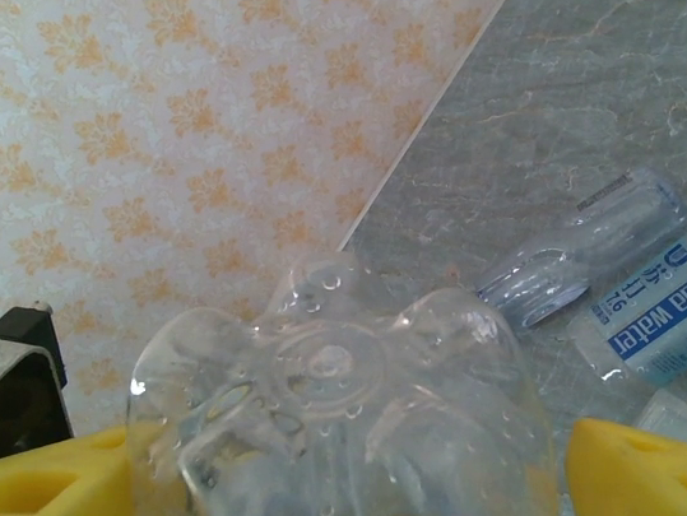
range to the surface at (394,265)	55.1 cm
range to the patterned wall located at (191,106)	54.9 cm
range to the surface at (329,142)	64.0 cm
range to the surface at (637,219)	32.6 cm
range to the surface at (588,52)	45.5 cm
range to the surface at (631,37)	42.6 cm
